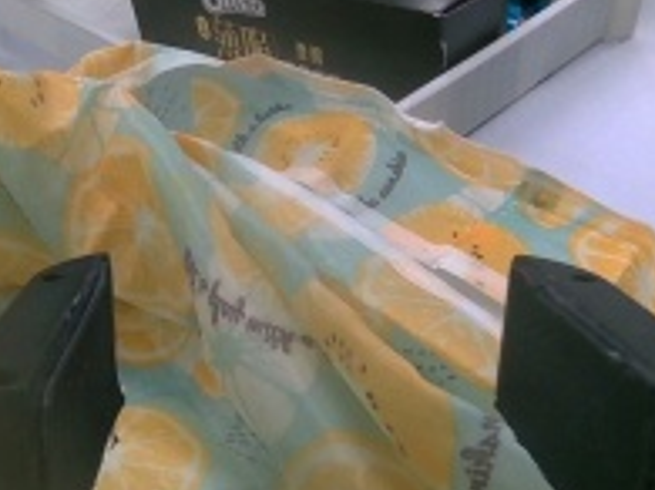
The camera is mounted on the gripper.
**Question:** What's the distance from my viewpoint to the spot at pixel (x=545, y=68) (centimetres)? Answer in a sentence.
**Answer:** Seen from the camera, the spot at pixel (x=545, y=68) lies at a depth of 32.0 cm.

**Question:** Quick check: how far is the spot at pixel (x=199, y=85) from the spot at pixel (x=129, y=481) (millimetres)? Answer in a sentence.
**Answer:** The distance of the spot at pixel (x=199, y=85) from the spot at pixel (x=129, y=481) is about 128 mm.

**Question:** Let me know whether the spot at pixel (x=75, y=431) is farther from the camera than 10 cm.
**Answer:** No.

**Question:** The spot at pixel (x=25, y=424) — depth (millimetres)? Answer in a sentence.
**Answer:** The camera sees the spot at pixel (x=25, y=424) at a depth of 65 mm.

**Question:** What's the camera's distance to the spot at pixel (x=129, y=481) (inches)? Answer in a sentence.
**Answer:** Looking through the camera, the spot at pixel (x=129, y=481) is about 6.8 in away.

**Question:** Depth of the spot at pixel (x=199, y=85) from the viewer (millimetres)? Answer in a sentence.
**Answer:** From the viewpoint of this photo, the spot at pixel (x=199, y=85) is 238 mm away.

